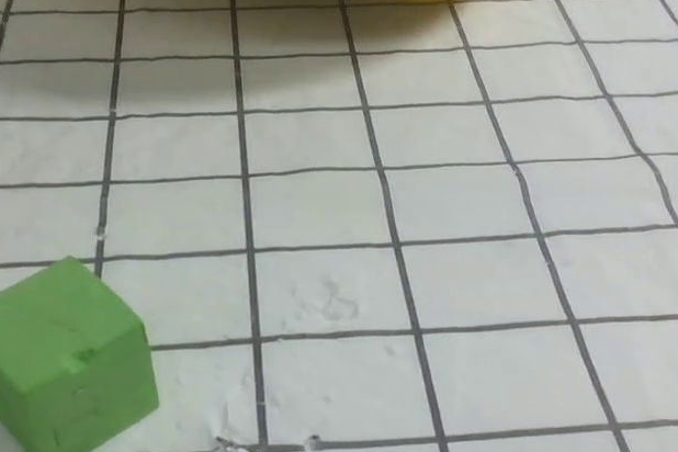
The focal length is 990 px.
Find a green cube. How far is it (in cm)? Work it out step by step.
Pixel: (52, 334)
Opposite edges: (22, 281), (104, 441)
Apparent size = √((104 - 22)² + (441 - 281)²) = 180 px
Real size ≈ 4.6 cm
Depth = focal length × real size / apparent size = 990 × 4.6 / 180 = 25.3 cm
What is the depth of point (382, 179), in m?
0.35
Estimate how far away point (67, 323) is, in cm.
24.4
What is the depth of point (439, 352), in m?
0.29
